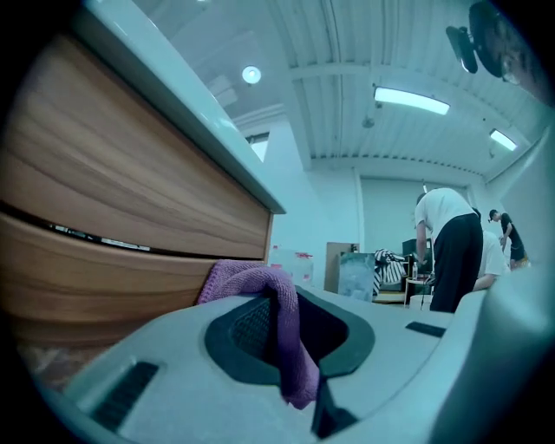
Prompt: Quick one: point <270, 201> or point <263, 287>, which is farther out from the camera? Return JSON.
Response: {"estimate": "point <270, 201>"}

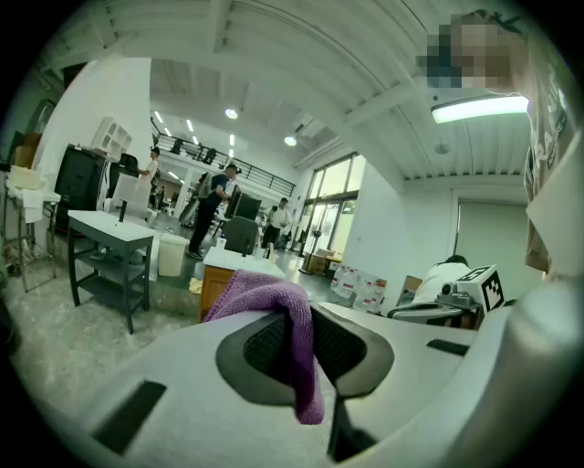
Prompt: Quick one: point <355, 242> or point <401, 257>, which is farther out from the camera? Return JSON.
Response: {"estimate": "point <355, 242>"}

